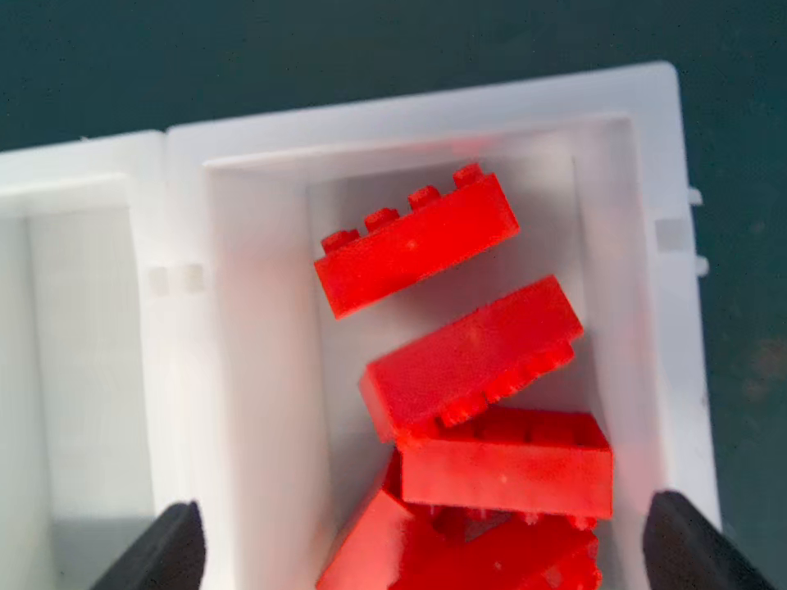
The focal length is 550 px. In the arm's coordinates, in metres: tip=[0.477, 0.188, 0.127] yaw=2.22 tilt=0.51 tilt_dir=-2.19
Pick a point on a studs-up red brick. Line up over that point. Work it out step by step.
Studs-up red brick: pixel (457, 224)
Going straight down, the gripper lands at: (432, 411)
Offset right in the image ≈ 0.007 m
Offset up in the image ≈ 0.050 m
Image right, in the arm's axes = (cos(yaw), sin(yaw)) = (cos(2.22), sin(2.22)) = (-0.605, 0.797)
Image up, in the arm's axes = (-sin(yaw), cos(yaw)) = (-0.797, -0.605)
Move = offset right · image right + offset up · image up = 0.007 · (-0.605, 0.797) + 0.050 · (-0.797, -0.605) = (-0.044, -0.025) m
New position = tip + move = (0.477, 0.188) + (-0.044, -0.025) = (0.433, 0.163) m
Length of the move = √((-0.044)² + (-0.025)²) = 0.051 m
Already lined up (within 0.02 m)? 0.051 ≥ 0.02, so no
